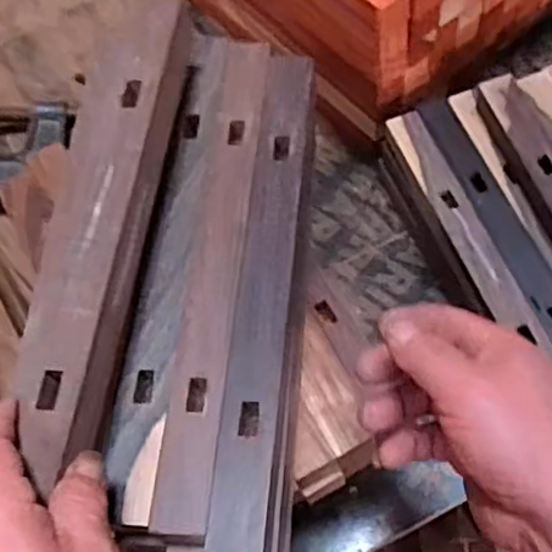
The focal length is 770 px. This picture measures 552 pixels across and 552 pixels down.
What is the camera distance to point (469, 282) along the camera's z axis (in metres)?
0.611

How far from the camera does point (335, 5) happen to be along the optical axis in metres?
0.635

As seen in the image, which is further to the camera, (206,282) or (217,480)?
(206,282)

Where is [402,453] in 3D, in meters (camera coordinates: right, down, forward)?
(0.065, 0.091, 0.386)

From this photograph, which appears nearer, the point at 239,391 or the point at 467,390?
the point at 467,390

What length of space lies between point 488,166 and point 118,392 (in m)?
0.374

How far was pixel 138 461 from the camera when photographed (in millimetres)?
413

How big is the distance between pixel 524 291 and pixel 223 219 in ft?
0.831

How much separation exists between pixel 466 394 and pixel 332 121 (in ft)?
1.660

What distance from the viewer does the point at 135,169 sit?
43.2 cm

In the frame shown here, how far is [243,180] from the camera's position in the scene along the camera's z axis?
0.489m

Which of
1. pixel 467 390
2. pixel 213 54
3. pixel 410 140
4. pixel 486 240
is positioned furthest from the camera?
pixel 410 140

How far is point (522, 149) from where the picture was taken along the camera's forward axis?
0.616 meters

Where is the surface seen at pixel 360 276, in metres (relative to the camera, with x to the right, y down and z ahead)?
(0.078, 0.000, 0.713)

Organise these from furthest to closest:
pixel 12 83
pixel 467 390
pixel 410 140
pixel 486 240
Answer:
pixel 12 83 → pixel 410 140 → pixel 486 240 → pixel 467 390

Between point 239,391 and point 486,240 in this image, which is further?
point 486,240

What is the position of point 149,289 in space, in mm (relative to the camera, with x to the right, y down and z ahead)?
(-74, 8, 462)

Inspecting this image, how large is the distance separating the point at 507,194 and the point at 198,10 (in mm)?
438

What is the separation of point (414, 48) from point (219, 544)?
17.38 inches

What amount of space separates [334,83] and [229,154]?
0.902ft

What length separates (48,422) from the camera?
370 mm

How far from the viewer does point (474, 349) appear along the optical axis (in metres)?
0.354

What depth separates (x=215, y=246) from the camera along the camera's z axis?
469 mm
